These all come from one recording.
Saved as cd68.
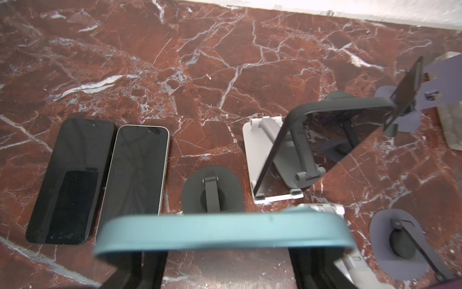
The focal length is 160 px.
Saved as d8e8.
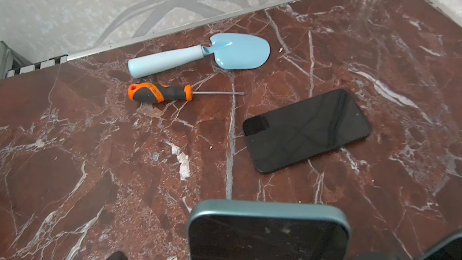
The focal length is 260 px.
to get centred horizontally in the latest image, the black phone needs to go left.
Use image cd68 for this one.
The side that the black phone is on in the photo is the left.
